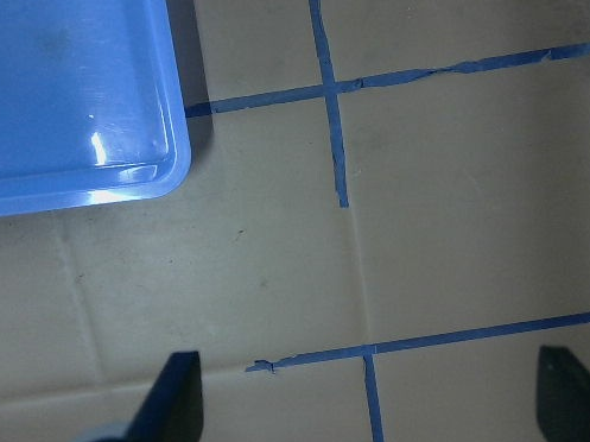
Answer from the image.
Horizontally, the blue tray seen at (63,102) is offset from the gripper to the left.
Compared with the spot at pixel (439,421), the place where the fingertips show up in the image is higher.
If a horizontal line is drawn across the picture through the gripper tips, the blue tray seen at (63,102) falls above it.
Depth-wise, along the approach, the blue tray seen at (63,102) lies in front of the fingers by 0.300 m.
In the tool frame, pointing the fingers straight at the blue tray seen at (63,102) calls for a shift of 0.227 m to the left and 0.073 m up.
